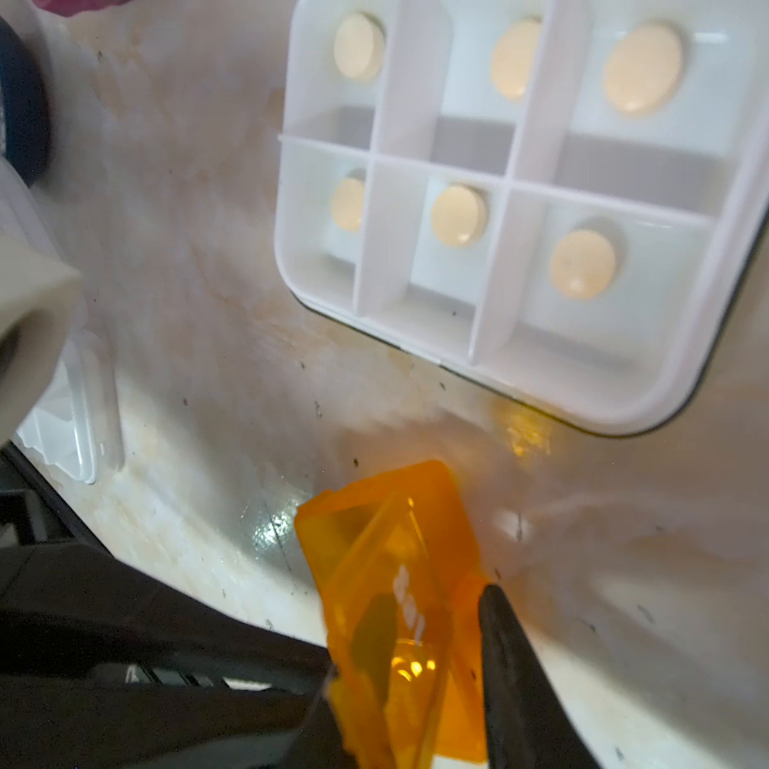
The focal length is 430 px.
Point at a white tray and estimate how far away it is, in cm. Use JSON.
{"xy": [670, 180], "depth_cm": 7.2}
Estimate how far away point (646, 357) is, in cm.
8.1
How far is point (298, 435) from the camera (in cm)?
14.1
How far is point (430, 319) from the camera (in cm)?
9.3
